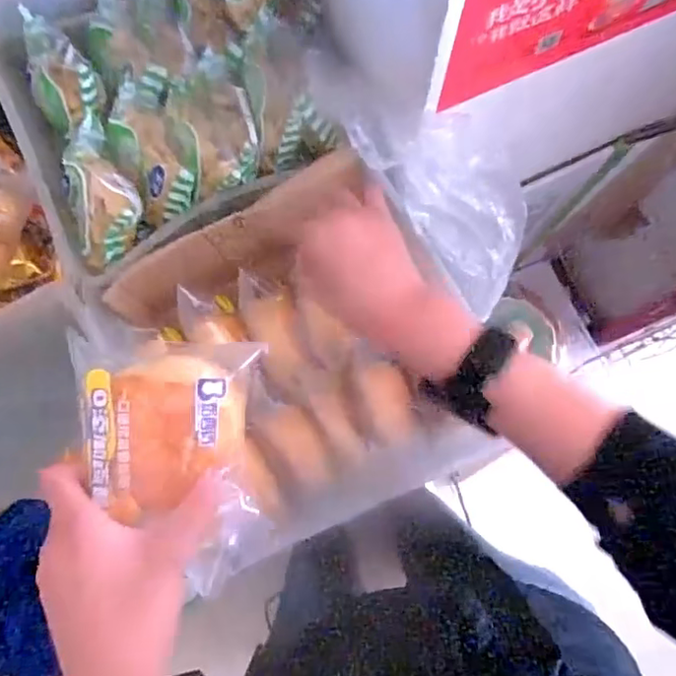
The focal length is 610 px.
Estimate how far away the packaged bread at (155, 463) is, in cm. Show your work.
Endpoints: (195, 346), (195, 594)
Real size ≈ 14.4 cm
Size in pixels = 594 - 346 = 248 px
Distance from the camera = focal length · real size / size in pixels = 610 · 14.4 / 248 = 35.4 cm
